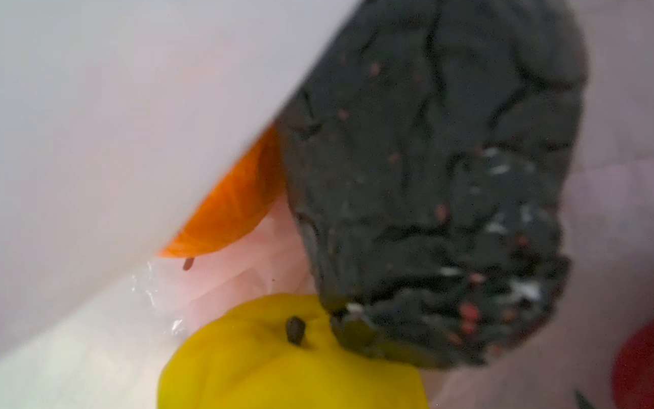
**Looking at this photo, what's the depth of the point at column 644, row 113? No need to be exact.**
around 3 inches

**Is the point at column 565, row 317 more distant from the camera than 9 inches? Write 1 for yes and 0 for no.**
0

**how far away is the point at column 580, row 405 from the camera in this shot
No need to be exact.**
around 4 inches

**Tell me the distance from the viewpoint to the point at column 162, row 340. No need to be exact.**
around 6 inches

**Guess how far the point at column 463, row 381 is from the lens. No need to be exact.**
around 4 inches

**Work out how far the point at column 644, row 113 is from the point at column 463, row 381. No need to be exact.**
around 3 inches

